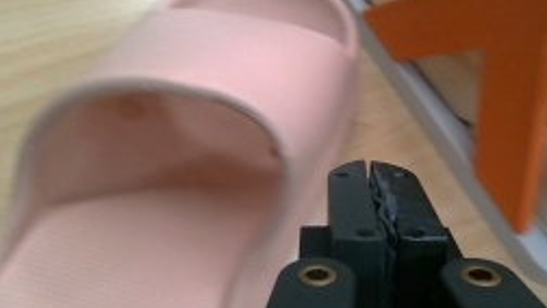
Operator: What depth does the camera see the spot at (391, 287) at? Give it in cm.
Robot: 8.2 cm
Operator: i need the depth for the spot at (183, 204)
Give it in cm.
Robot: 20.2 cm
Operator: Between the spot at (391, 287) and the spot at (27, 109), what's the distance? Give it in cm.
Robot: 19.0 cm
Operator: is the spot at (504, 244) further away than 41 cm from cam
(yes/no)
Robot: no
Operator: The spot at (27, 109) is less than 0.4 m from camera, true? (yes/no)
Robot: yes
